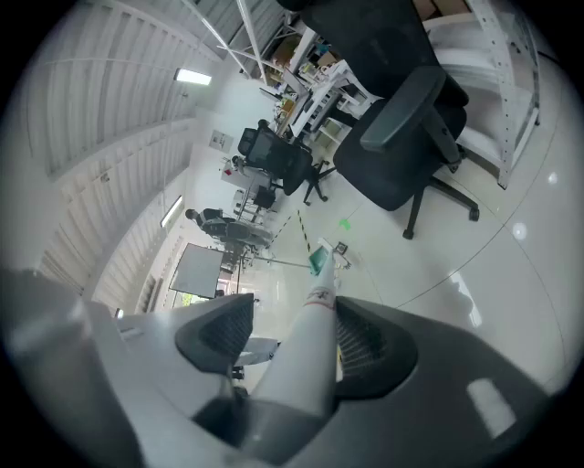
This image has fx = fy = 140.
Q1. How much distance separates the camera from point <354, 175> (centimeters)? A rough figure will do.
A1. Point <354, 175> lies at roughly 55 centimeters from the camera.

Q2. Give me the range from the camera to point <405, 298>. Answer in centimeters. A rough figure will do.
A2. Point <405, 298> appears at a camera distance of 63 centimeters.

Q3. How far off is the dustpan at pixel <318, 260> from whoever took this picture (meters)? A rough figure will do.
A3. From the lens, the dustpan at pixel <318, 260> is about 1.42 meters away.

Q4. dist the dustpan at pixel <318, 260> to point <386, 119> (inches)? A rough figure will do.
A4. Measured in 3D, the distance from the dustpan at pixel <318, 260> to point <386, 119> is 52 inches.

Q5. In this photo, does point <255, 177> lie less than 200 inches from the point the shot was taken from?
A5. yes

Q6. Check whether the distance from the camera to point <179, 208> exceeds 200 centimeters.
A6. yes

